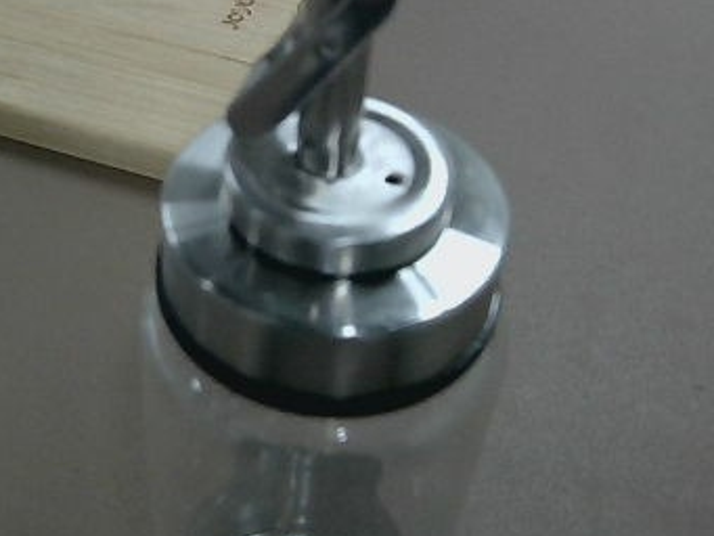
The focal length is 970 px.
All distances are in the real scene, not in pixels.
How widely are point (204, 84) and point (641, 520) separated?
0.23 m

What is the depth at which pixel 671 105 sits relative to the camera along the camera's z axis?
43.6 centimetres

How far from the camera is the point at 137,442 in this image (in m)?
0.30

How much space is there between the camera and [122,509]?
0.28m

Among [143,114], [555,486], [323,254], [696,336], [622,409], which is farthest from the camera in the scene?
[143,114]

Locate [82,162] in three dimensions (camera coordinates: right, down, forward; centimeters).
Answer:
(-10.9, -4.2, 37.6)

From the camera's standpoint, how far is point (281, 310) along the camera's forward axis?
127 millimetres

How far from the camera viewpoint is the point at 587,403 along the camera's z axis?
32.7 cm

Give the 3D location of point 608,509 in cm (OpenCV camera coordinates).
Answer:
(7.3, 7.1, 30.2)

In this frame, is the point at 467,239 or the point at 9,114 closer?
the point at 467,239

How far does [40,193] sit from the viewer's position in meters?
0.36

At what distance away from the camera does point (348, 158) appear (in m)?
0.13

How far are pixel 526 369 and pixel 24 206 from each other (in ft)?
0.63

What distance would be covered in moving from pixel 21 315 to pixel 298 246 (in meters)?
0.22

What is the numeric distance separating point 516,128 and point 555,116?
2.1 cm

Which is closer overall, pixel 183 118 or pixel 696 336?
pixel 696 336

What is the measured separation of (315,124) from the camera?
129mm

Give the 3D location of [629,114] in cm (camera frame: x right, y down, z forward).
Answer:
(11.7, -6.7, 43.0)

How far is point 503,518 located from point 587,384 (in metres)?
0.06

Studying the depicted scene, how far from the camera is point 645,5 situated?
489 mm

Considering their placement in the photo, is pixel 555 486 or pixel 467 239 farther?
pixel 555 486

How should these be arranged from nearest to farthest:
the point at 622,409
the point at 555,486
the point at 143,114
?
the point at 555,486
the point at 622,409
the point at 143,114

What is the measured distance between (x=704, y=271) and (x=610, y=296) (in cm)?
4.0
